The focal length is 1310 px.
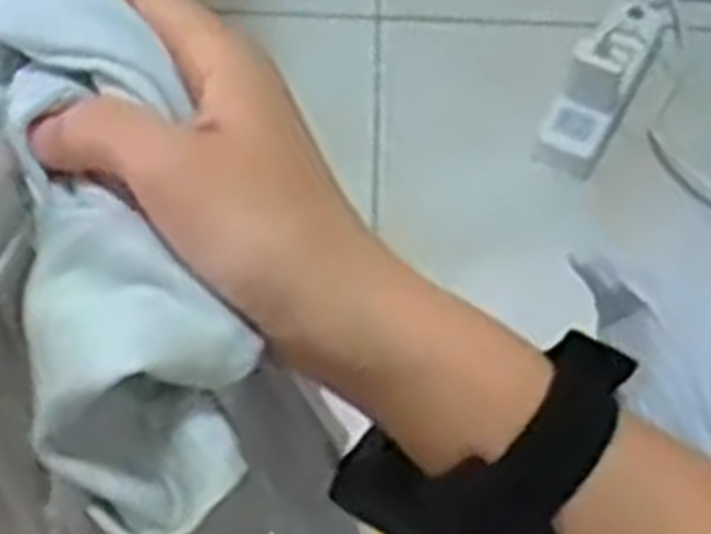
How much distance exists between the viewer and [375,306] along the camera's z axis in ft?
1.16

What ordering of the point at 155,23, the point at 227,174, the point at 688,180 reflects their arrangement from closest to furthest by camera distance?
the point at 227,174 → the point at 155,23 → the point at 688,180

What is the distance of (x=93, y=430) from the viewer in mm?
364

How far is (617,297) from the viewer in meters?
1.31

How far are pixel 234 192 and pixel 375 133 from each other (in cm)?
92.8

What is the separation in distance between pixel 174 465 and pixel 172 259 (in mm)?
59

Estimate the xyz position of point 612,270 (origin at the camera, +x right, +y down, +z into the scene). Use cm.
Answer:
(24.7, 0.3, 128.0)

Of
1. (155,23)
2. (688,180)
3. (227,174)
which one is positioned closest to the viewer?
(227,174)

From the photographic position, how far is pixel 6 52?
0.38 metres

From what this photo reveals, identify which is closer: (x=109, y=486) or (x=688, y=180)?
(x=109, y=486)

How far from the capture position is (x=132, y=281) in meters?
0.35

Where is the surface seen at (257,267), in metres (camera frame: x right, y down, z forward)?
(-0.026, 0.000, 0.346)

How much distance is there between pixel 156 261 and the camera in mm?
349

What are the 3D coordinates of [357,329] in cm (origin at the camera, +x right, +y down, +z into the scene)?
(0.0, 1.7, 35.3)

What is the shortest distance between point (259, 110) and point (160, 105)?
0.093ft

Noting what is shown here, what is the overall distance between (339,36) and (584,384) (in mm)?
911

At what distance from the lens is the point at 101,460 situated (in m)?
0.36

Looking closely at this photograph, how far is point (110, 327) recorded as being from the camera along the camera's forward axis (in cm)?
33.9

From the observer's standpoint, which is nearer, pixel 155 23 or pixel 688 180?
pixel 155 23

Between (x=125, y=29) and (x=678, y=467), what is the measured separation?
0.643 ft

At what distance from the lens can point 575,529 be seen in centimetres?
35.9

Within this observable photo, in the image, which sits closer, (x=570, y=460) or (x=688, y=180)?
(x=570, y=460)

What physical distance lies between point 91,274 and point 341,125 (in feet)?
3.06
